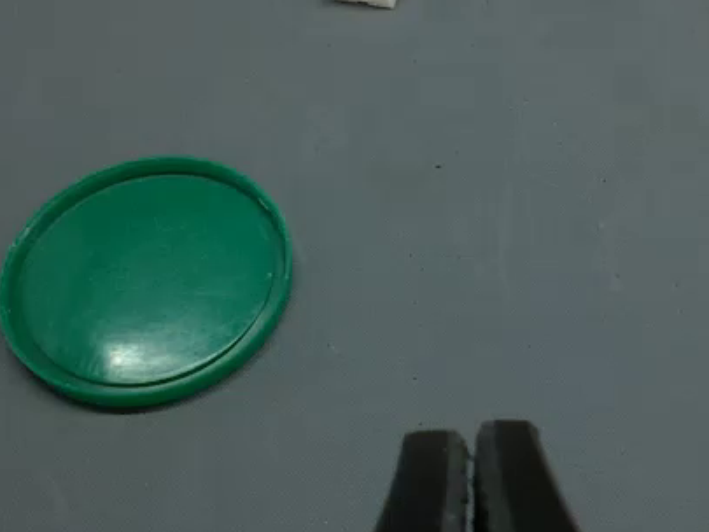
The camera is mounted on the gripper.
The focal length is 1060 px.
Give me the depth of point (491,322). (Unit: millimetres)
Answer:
315 millimetres
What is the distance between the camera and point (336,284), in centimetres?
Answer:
32.9 centimetres
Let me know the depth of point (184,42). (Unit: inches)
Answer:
15.8 inches
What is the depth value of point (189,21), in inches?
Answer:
16.1 inches
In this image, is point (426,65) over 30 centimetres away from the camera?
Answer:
Yes
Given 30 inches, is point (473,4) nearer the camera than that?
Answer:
Yes
